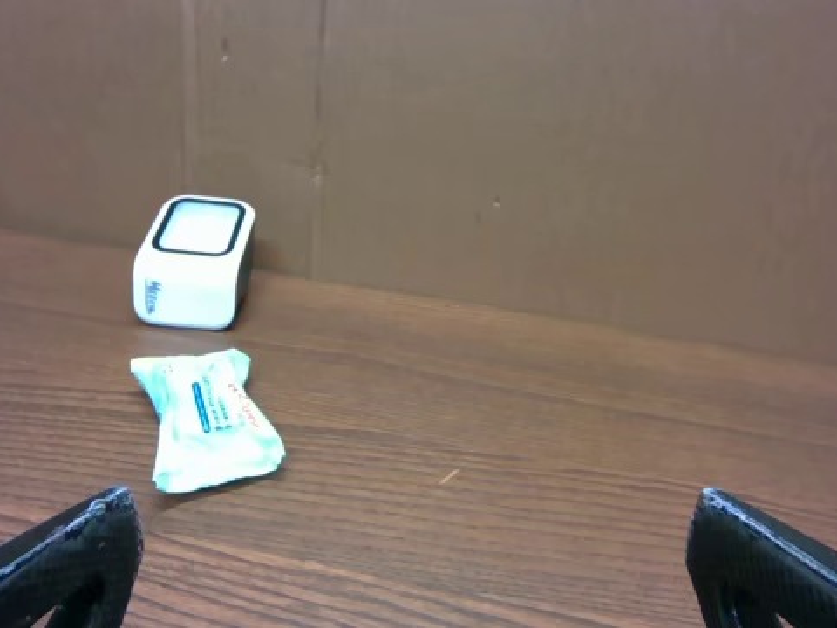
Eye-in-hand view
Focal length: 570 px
**Question:** How deep is the teal packet relative to the fingertips, in the gripper's pointing direction? I need it in cm. Answer in JSON.
**Answer:** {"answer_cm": 19.9}

**Question:** Left or right: which way must the jaws travel to line up with the teal packet? Answer in JSON.
**Answer:** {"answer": "left"}

